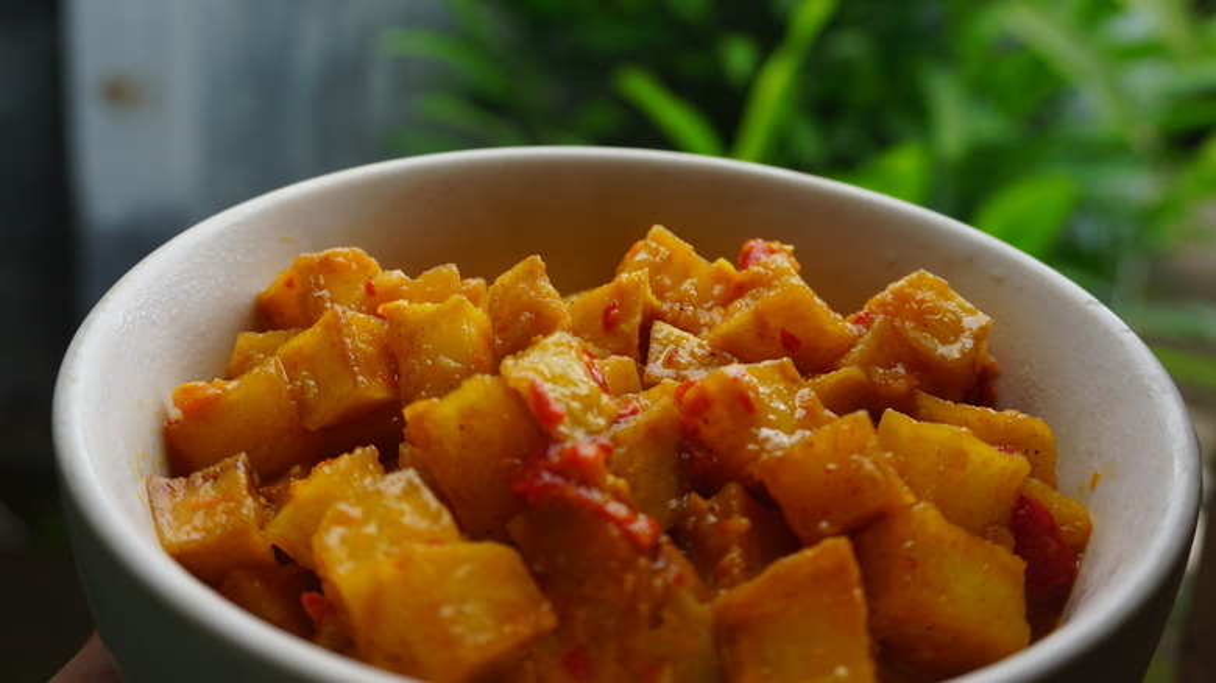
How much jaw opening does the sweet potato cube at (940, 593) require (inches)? 0.7 in wide.
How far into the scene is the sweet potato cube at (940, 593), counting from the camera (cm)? About 20.4 cm from the camera.
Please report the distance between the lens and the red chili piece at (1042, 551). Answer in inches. It's 8.6 in away.
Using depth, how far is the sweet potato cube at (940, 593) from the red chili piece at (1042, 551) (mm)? Roughly 21 mm in a straight line.
